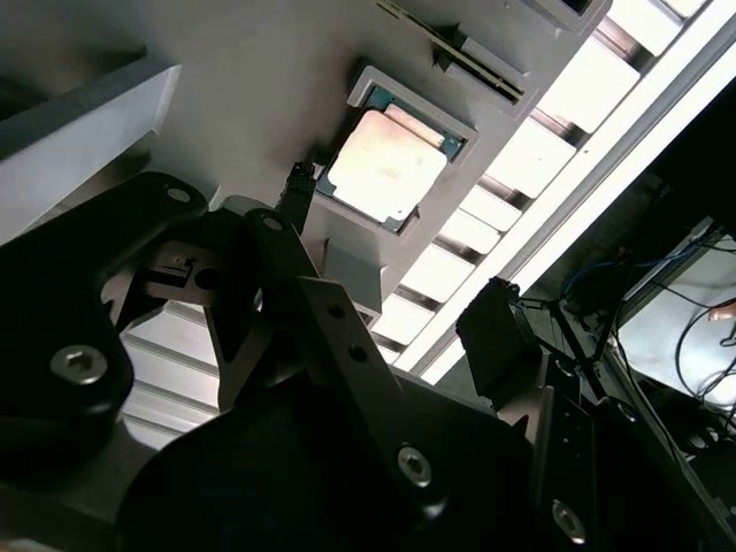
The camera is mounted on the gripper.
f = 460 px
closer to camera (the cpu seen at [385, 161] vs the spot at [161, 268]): spot at [161, 268]
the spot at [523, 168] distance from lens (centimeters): 23
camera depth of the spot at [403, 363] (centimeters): 30
